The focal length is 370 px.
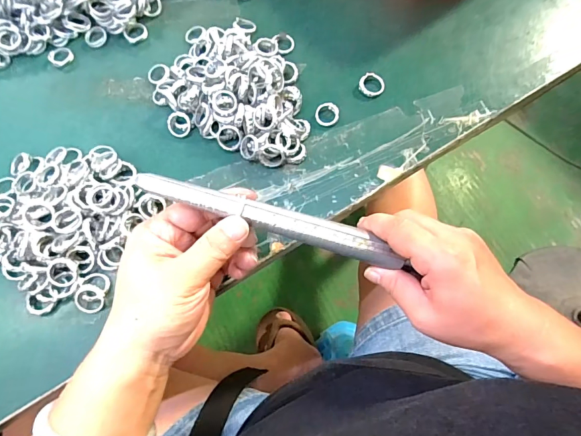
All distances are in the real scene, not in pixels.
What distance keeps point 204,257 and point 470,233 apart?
0.561ft

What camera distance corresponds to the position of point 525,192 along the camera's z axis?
1.02 metres

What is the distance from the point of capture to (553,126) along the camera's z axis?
104.4 centimetres

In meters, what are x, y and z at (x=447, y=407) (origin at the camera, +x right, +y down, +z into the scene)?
(0.083, 0.100, 0.193)

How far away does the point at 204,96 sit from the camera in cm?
33.3

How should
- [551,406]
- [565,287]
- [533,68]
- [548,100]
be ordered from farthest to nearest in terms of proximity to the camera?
[548,100]
[565,287]
[533,68]
[551,406]

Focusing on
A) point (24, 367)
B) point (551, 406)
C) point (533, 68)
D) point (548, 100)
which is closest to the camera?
point (551, 406)

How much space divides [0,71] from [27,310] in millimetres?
253

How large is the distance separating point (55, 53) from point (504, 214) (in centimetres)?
106.3

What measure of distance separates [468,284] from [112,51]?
38.9 centimetres

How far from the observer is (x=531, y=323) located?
0.22m

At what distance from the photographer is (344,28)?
368 mm

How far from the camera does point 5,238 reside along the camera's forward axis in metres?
0.32

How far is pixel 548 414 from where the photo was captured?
0.17 metres

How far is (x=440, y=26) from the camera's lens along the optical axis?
1.160 ft

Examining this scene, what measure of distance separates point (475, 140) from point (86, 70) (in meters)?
1.01

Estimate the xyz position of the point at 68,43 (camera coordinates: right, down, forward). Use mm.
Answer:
(-222, -175, 390)

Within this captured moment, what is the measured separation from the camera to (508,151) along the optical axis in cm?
105.0

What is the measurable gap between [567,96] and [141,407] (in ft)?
4.20

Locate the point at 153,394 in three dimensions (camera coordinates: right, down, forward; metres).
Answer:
(-0.085, 0.110, 0.240)

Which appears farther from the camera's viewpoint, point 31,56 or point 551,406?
point 31,56

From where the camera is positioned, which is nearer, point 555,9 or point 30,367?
point 30,367

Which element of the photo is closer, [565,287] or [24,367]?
[24,367]
